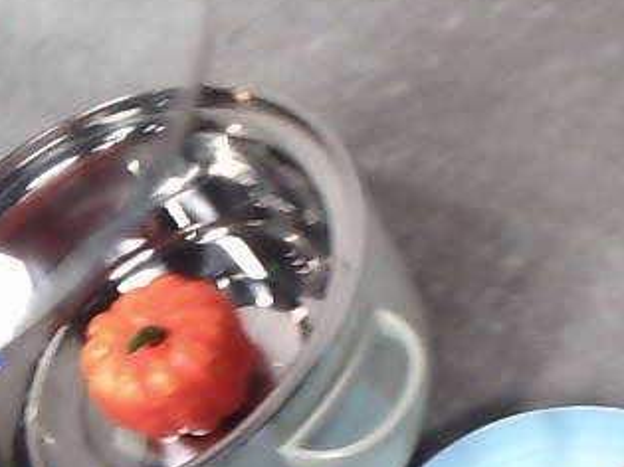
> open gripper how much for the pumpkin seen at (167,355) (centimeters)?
7.5 centimeters
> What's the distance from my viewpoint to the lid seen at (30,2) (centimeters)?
80.0 centimeters
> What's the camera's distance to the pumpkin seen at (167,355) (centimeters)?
39.9 centimeters
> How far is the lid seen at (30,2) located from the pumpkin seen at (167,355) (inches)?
21.2 inches
